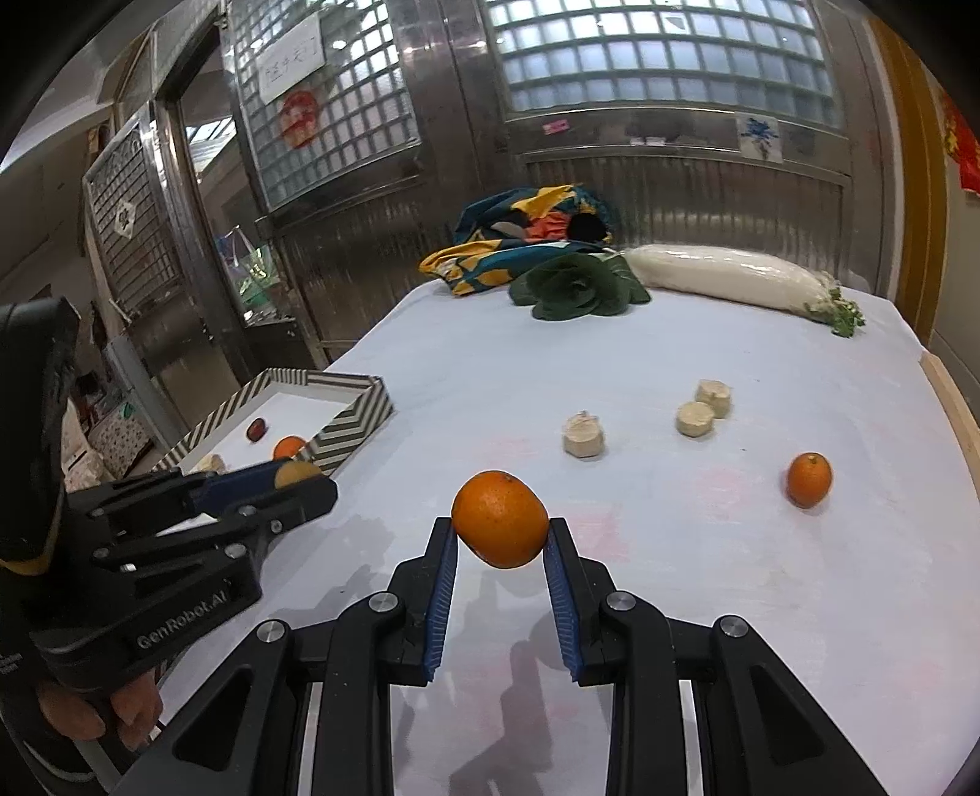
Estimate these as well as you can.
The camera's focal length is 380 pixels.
Is the colourful cloth at pixel 515,230 to the right of the small orange at pixel 808,479 or to the left of it, in the image?
=> left
relative to the fruit at pixel 501,520, is the small orange at pixel 808,479 left or right in the picture?
=> right
Is the fruit at pixel 501,520 too wide to grasp if the fingers open to 0.52 in?
=> yep
From the camera's point of view, does the fruit at pixel 501,520 need to move closer or farther to get to the colourful cloth at pixel 515,230?
=> farther
Assuming the colourful cloth at pixel 515,230 stays put, should the fruit at pixel 501,520 be carried down or up in the picture to reach it?
=> up
Quick one: is the fruit at pixel 501,520 farther from the lens than the small orange at pixel 808,479, or closer?
=> closer
To place the colourful cloth at pixel 515,230 at the small orange at pixel 808,479, would a person move it down or up in the picture?
=> down
